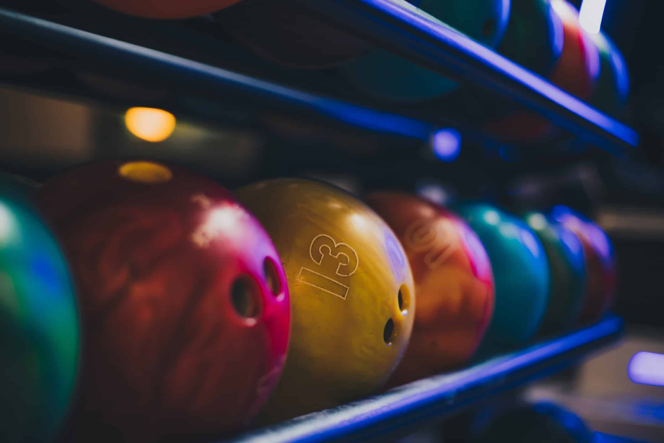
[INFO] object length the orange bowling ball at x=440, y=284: 197 mm
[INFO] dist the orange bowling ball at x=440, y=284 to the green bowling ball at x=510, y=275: 211 mm
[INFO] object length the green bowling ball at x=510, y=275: 188 mm
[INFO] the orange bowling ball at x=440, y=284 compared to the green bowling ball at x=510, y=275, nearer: The orange bowling ball
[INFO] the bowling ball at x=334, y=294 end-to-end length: 217 mm
